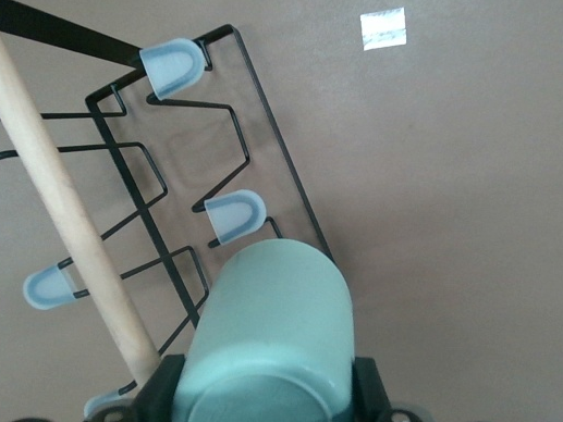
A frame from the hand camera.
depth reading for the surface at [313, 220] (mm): 330
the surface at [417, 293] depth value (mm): 329
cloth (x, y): no cloth in view
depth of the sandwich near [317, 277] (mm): not in this picture
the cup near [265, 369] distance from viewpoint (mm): 116
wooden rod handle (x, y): [52, 195]
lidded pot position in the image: not in this picture
